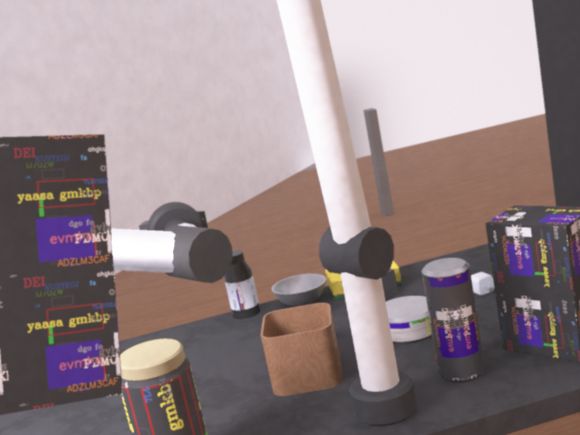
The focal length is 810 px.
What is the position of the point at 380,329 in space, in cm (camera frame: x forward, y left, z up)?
(84.0, -9.5, -11.7)

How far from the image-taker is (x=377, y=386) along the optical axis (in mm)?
854

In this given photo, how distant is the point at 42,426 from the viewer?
3.320ft

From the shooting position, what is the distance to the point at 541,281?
0.907m

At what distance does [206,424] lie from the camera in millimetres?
933

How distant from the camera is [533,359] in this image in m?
0.933

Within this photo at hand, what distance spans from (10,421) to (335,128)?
23.62 inches

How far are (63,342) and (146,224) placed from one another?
1.943ft

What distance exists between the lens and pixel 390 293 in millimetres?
1209

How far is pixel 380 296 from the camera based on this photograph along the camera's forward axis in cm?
83.6

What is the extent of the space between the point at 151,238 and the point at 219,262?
8.9 centimetres

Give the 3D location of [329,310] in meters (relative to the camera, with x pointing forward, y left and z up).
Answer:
(0.998, -0.049, -0.115)

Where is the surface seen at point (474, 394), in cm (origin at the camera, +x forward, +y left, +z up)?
(88.1, -20.2, -19.3)

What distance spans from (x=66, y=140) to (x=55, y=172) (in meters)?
0.025

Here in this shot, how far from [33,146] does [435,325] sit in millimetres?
511

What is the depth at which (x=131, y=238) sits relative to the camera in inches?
39.19

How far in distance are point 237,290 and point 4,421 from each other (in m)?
0.380

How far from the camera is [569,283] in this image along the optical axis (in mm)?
884
